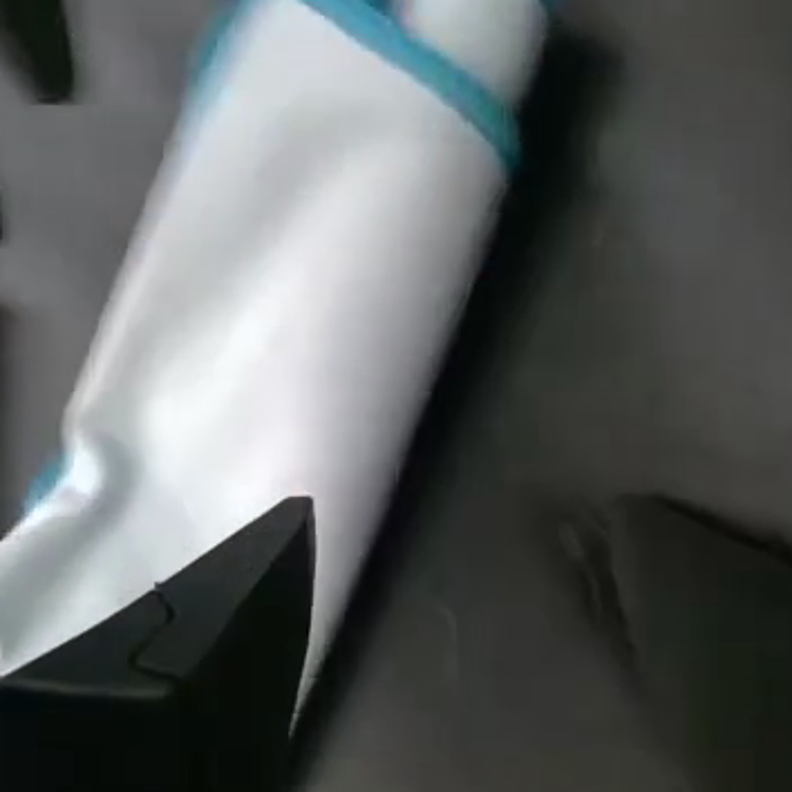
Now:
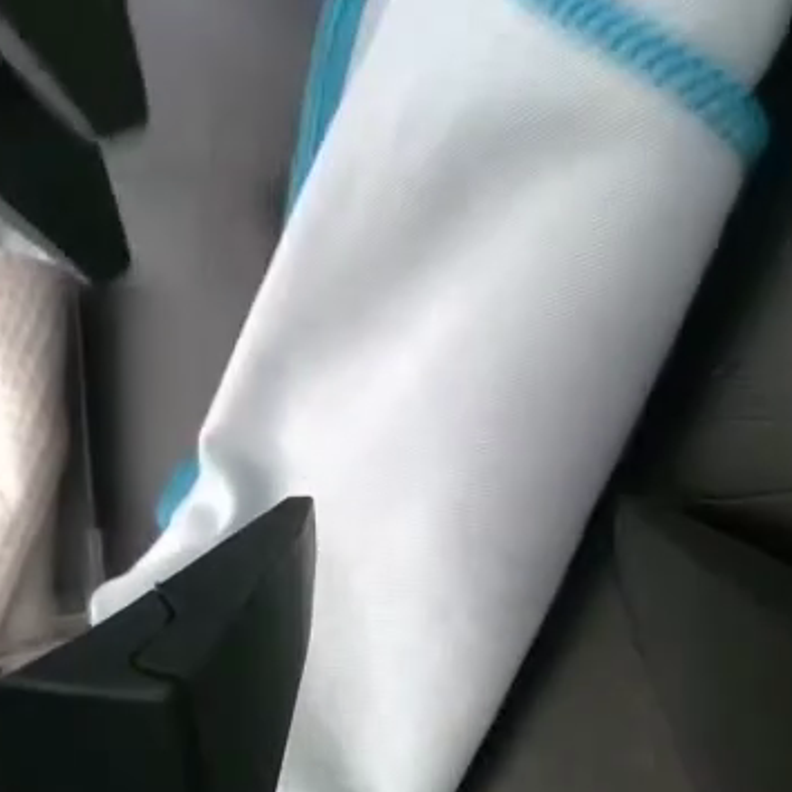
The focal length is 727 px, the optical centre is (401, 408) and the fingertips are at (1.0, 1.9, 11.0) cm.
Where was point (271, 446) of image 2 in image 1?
[139, 422]
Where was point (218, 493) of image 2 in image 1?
[87, 473]
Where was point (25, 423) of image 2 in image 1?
out of view
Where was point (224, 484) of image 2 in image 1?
[94, 463]
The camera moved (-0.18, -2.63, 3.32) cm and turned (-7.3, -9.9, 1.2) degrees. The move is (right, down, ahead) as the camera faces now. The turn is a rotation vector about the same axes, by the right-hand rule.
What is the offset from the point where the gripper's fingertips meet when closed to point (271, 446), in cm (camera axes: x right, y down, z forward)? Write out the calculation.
In image 1: (139, 422)
Lens distortion: small
With the camera's turn undone = (139, 422) rotated by (7.3, 9.9, -1.2) degrees = (272, 334)
Shift in y = 334 - 446 = -112 px
Pixels from centre = 334 - 408 = -74 px
Depth = (focal length × move down - pixels from centre × move ahead) / shift = (727 × (-2.63) - (-74) × 3.32) / (-112) = (-1912.01 - (-245.68)) / (-112) = -1666.33 / (-112) = 14.9 cm
Right of the camera = (x - centre x) × depth / focal length = (271 - 401) × 14.9 / 727 = -2.7 cm
Down from the camera = (y - centre y) × depth / focal length = (446 - 408) × 14.9 / 727 = 0.8 cm
Offset = (right, down, depth) - fingertips = (-2.7, 0.8, 14.9) - (1.0, 1.9, 11.0) = (-3.7, -1.1, 3.9) cm
Between the fingers? no
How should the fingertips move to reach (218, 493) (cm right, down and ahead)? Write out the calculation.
In image 1: (87, 473)
Lens distortion: small
With the camera's turn undone = (87, 473) rotated by (7.3, 9.9, -1.2) degrees = (228, 384)
Shift in y = 384 - 493 = -109 px
Pixels from centre = 384 - 408 = -24 px
Depth = (focal length × move down - pixels from centre × move ahead) / shift = (727 × (-2.63) - (-24) × 3.32) / (-109) = (-1912.01 - (-79.68)) / (-109) = -1832.33 / (-109) = 16.8 cm
Right of the camera = (x - centre x) × depth / focal length = (218 - 401) × 16.8 / 727 = -4.2 cm
Down from the camera = (y - centre y) × depth / focal length = (493 - 408) × 16.8 / 727 = 2.0 cm
Offset = (right, down, depth) - fingertips = (-4.2, 2.0, 16.8) - (1.0, 1.9, 11.0) = (-5.2, 0.1, 5.8) cm
Between the fingers? no
